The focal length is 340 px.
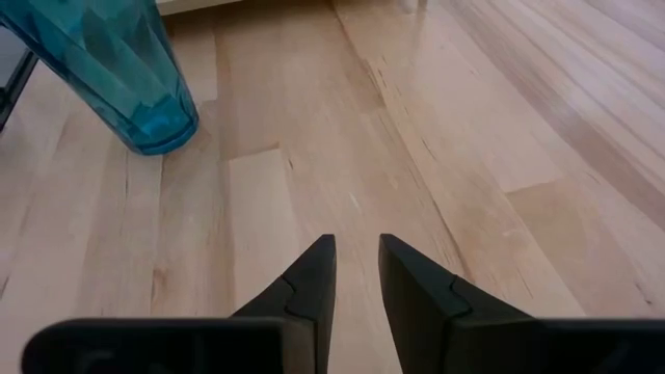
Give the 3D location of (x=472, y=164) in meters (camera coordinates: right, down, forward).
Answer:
(0.100, -0.017, 0.236)

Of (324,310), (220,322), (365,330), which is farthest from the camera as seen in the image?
(365,330)

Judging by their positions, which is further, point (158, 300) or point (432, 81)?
point (432, 81)

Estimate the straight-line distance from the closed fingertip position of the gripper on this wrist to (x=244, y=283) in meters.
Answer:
0.112

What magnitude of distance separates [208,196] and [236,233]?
39 mm

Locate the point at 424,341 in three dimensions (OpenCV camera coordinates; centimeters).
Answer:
(2.0, 3.3, 7.2)

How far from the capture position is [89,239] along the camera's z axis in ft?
0.726

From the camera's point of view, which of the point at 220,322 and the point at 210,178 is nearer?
the point at 220,322

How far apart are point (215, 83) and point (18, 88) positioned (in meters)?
0.204

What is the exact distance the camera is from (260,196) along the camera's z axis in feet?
0.761

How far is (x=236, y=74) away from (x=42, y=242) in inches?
7.96

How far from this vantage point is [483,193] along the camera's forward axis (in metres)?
0.221

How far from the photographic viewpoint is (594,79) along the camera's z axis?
28.0cm

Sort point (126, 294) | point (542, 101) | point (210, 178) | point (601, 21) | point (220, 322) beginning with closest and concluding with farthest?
1. point (220, 322)
2. point (126, 294)
3. point (210, 178)
4. point (542, 101)
5. point (601, 21)

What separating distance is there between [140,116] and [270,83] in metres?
0.115

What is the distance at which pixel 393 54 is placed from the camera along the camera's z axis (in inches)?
12.58

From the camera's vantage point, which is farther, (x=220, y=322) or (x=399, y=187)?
(x=399, y=187)

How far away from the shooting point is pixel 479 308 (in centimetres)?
6.2

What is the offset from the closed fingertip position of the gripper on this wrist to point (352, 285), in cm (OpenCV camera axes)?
(0.3, 3.6, 8.2)

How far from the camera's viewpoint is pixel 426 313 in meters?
0.070

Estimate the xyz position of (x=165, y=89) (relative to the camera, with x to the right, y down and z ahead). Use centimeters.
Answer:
(-11.5, -7.0, 23.5)

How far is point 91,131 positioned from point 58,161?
0.036 m

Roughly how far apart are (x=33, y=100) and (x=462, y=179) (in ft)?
1.286

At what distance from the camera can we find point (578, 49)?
0.306m

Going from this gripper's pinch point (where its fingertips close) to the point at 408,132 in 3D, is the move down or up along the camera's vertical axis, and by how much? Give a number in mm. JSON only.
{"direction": "up", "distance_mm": 62}

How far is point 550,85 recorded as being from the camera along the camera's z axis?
0.917ft

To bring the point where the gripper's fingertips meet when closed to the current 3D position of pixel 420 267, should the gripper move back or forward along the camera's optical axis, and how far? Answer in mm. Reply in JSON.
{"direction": "back", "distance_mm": 29}
